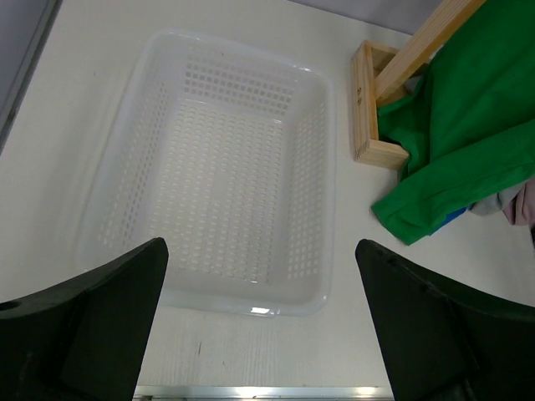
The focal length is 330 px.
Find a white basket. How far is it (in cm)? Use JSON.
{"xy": [218, 166], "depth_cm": 48.6}
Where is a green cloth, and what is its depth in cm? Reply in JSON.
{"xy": [465, 127], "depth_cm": 45.6}
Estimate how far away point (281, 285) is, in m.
0.432
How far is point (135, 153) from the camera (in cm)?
40.0
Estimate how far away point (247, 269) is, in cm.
44.4
